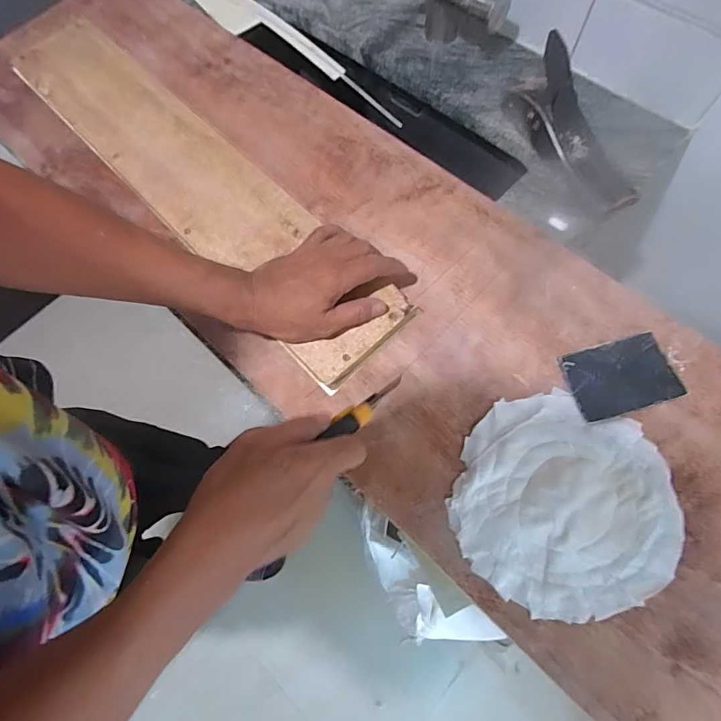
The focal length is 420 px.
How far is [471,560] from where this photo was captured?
347mm

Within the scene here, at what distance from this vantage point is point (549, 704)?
989mm

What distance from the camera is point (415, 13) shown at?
632 millimetres

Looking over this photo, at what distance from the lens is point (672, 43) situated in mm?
502

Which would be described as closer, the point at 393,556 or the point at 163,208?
the point at 163,208

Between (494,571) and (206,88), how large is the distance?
0.656 metres

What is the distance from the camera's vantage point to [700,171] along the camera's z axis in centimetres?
58.7

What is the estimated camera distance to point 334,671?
1080 millimetres

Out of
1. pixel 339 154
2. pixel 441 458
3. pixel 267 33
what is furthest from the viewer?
pixel 267 33

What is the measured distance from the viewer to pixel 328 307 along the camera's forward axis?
386mm

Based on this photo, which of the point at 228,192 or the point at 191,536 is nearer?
the point at 191,536

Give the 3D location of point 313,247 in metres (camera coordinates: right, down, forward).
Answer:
(-0.045, -0.108, 0.411)

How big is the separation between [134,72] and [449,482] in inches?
24.83

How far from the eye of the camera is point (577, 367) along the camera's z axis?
0.401 metres

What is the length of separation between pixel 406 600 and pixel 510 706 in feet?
2.137

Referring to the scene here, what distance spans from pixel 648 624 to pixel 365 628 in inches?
37.87

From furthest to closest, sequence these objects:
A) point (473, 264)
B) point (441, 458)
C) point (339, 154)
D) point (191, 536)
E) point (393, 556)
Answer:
point (393, 556), point (339, 154), point (473, 264), point (441, 458), point (191, 536)

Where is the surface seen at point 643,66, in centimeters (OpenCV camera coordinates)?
(33.8, -35.0, 53.2)

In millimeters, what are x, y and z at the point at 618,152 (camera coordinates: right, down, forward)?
(315, -253, 539)

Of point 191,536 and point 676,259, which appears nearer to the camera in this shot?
point 191,536

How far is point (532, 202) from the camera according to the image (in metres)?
0.510

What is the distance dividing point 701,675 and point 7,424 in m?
0.546

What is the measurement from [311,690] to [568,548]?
3.431 feet
